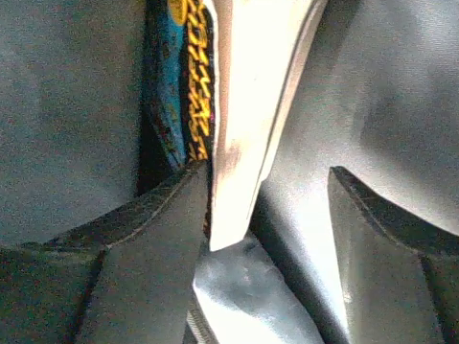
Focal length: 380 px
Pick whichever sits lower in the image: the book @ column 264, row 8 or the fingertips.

the fingertips

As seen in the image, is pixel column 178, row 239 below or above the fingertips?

below

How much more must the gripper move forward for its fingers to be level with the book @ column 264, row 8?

8 mm

